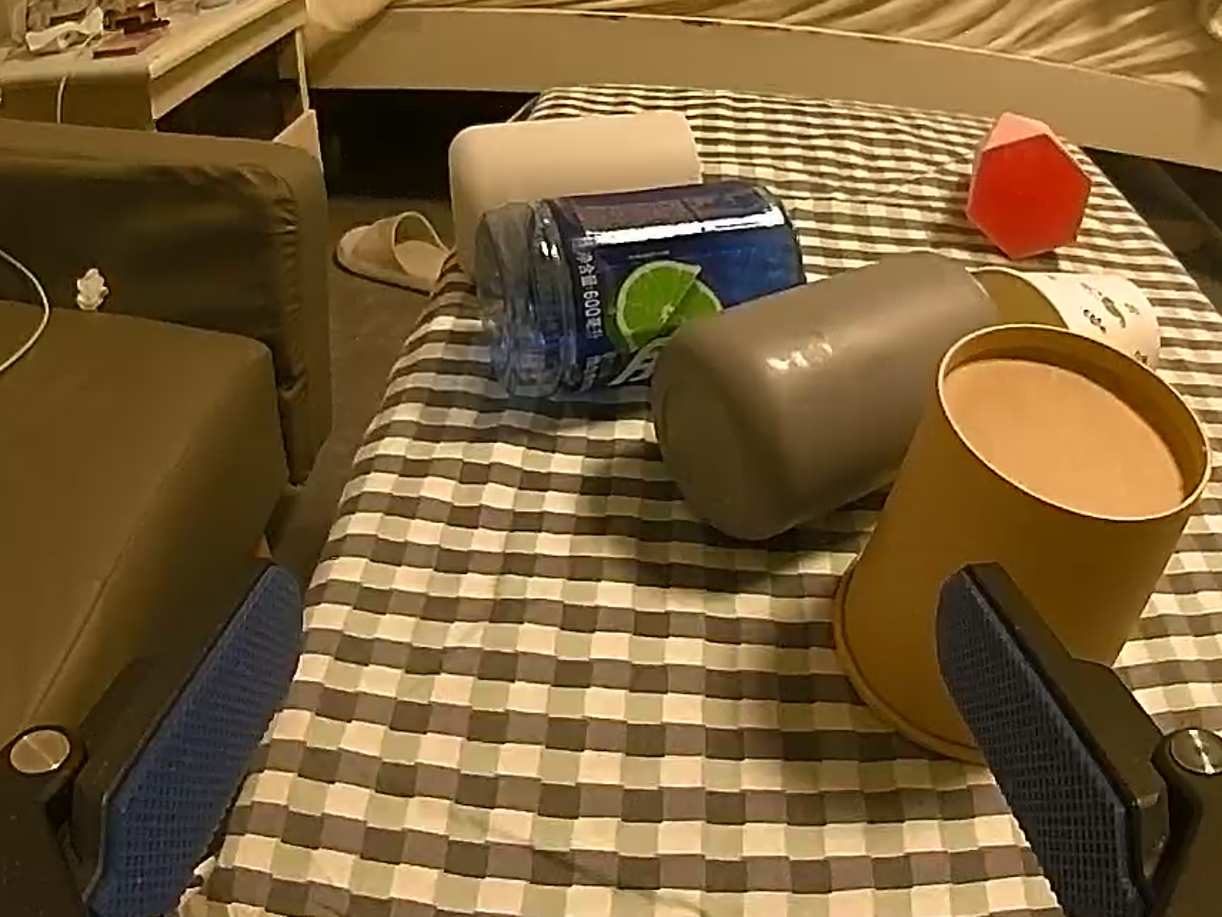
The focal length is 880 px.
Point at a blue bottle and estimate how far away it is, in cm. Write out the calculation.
Location: (590, 284)
Edge pixels: (484, 307), (801, 267)
Span in the image = sqrt((801 - 484)^2 + (307 - 267)^2) = 320 px
Real span: about 11.5 cm
Depth = focal length * real span / span in the image = 880 * 11.5 / 320 = 31.6 cm
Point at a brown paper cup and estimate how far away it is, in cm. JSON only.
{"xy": [1089, 574], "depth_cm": 16.5}
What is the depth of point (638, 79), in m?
1.33
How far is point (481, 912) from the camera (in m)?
0.17
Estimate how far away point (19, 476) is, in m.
0.54
